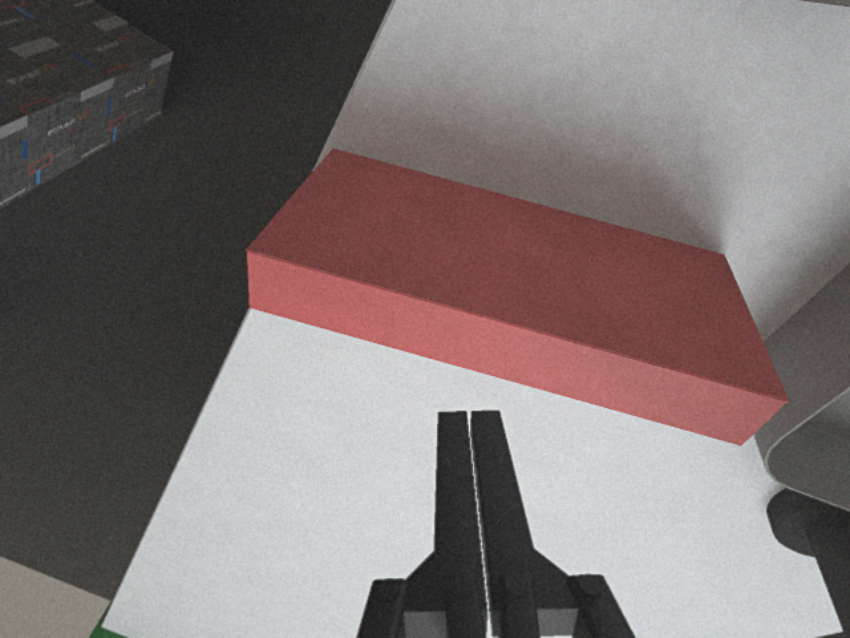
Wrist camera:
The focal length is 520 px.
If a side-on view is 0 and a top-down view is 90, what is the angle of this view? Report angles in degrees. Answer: 49
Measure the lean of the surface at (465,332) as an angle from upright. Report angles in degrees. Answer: 90
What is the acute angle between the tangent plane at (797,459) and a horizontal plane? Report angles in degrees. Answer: 90
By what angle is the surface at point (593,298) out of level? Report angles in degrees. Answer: 90
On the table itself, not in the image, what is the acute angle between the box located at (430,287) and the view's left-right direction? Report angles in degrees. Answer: 11
